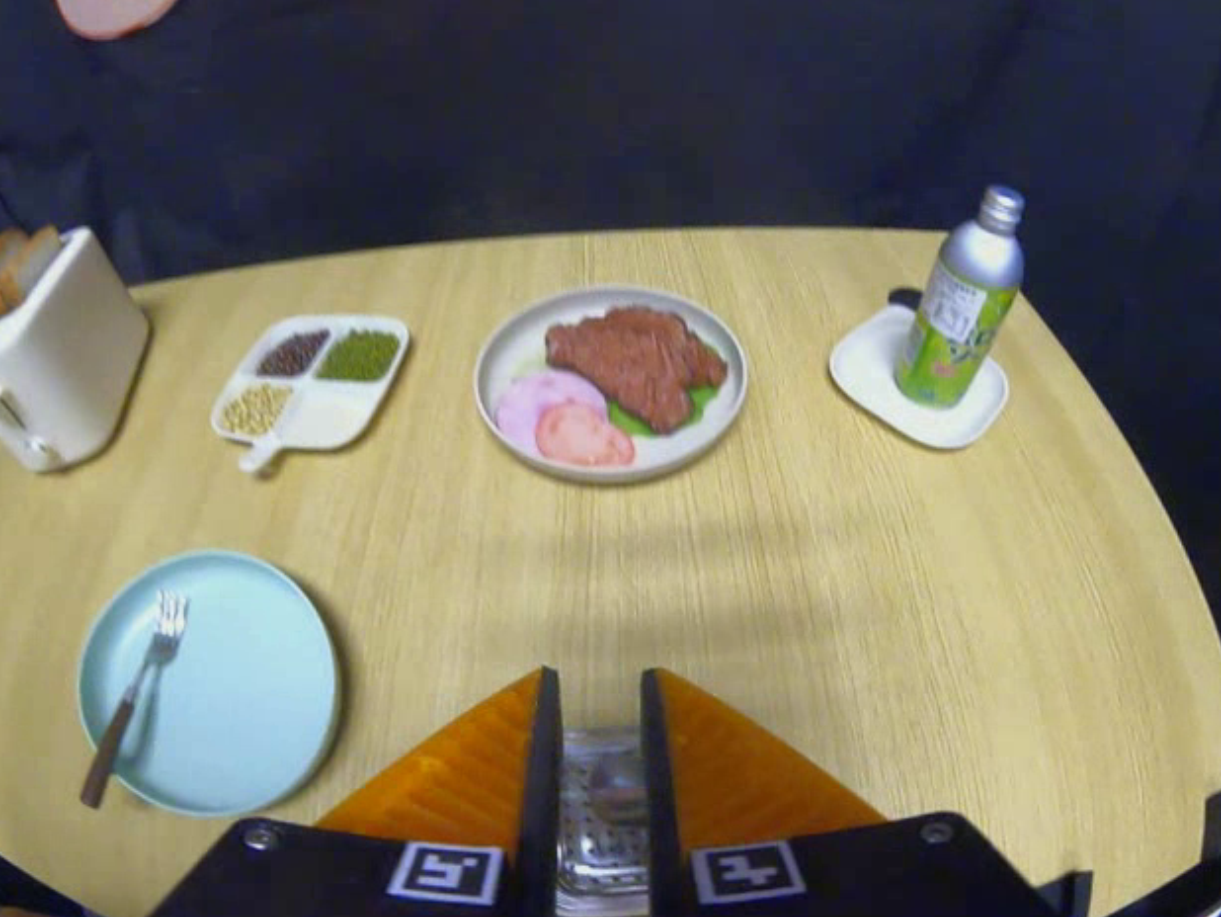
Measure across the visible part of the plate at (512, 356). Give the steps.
Actual size ~ 20.7 cm
Opposite edges: (475, 384), (745, 384)
Size in the image = 745 - 475 = 270 px
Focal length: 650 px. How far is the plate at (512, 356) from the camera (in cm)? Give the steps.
Depth = focal length * actual size / size in the image = 650 * 20.7 / 270 = 49.8 cm
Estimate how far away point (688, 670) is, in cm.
33.3
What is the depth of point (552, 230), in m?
0.750
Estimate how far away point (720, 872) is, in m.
0.064
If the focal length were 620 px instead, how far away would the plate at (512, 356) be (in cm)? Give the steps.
Depth = focal length * actual size / size in the image = 620 * 20.7 / 270 = 47.5 cm
